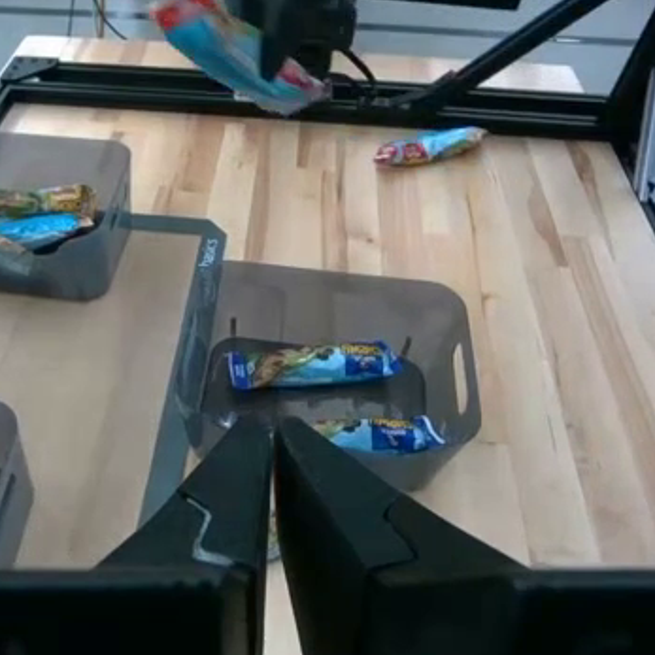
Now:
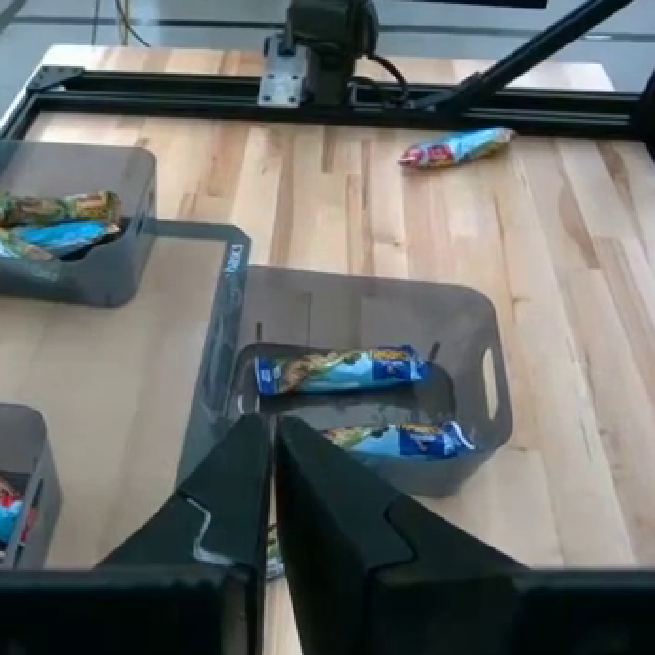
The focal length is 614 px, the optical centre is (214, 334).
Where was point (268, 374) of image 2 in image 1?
[242, 369]
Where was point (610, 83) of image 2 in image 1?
[579, 85]
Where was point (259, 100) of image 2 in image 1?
[235, 96]
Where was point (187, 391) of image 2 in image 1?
[161, 386]
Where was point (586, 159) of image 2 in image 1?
[555, 159]
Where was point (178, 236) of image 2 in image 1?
[153, 231]
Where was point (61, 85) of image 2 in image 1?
[35, 77]
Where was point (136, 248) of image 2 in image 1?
[111, 242]
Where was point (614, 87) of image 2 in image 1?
[582, 89]
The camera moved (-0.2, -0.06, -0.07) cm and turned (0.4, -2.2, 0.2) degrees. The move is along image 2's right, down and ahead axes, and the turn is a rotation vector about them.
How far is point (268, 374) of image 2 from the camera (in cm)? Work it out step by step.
Same point in image 1: (242, 369)
Lens distortion: small
Without the rotation = (242, 369) rotated by (-0.4, 2.2, -0.2) degrees = (266, 373)
Parallax in x = 266 - 268 = -2 px, too small to triangulate
Estimated depth ≈ 47.6 cm
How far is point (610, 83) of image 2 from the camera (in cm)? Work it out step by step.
Same point in image 1: (579, 85)
Lens distortion: small
Without the rotation = (579, 85) rotated by (-0.4, 2.2, -0.2) degrees = (610, 83)
Parallax in x = 610 - 610 = 0 px, too small to triangulate
Estimated depth ≈ 74.4 cm
